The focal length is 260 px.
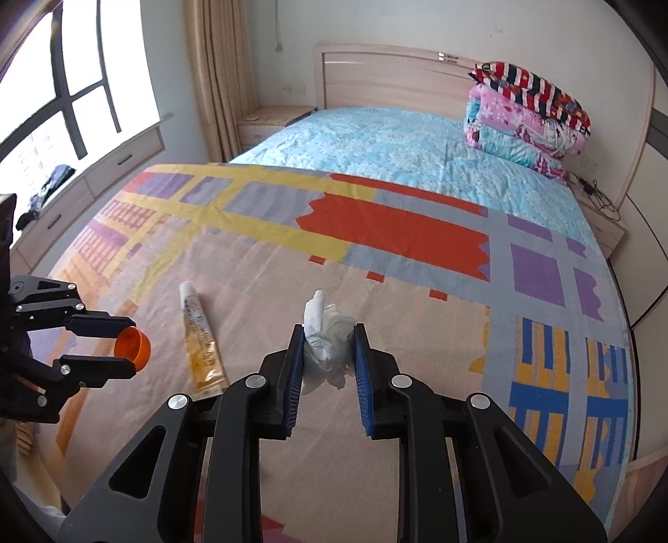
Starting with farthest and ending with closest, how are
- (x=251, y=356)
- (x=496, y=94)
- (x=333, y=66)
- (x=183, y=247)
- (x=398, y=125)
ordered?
1. (x=333, y=66)
2. (x=398, y=125)
3. (x=496, y=94)
4. (x=183, y=247)
5. (x=251, y=356)

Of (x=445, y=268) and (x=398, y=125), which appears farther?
(x=398, y=125)

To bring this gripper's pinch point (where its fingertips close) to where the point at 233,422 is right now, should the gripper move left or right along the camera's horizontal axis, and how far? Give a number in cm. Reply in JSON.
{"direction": "left", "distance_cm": 2.8}

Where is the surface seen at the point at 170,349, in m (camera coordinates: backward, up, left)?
(-0.165, -0.060, 0.127)

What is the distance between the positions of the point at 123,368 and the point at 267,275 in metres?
0.133

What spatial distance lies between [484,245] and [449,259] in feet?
0.149

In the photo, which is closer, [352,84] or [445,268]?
[445,268]

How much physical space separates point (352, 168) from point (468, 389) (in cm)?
83.3

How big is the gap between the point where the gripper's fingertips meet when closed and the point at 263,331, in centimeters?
6.7

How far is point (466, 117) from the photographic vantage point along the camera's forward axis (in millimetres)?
1155

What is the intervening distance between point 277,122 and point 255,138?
21.2cm

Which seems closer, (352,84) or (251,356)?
(251,356)

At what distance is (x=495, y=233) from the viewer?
22.0cm

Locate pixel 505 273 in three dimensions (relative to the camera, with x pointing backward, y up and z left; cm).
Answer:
(-19.0, -0.1, -15.2)

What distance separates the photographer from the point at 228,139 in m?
1.533

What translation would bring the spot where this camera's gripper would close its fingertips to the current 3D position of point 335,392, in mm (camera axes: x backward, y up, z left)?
(-16, -37, 0)

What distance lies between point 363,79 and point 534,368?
182.0 cm

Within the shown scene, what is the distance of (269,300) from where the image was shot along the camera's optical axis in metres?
0.189

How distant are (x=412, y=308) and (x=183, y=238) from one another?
0.239 m

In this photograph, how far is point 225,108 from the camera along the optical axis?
137.7 cm

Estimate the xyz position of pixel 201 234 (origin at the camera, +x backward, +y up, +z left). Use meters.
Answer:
(-0.244, 0.040, 0.139)

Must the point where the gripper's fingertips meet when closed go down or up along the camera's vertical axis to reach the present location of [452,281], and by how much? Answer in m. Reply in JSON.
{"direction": "up", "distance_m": 0.029}

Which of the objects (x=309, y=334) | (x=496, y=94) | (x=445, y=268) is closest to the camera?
(x=309, y=334)

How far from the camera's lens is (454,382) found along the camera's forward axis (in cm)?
14.1

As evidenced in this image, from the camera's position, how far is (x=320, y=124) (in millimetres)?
1245

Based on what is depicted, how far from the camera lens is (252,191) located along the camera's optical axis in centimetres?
28.4

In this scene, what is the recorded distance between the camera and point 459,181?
2.612 feet
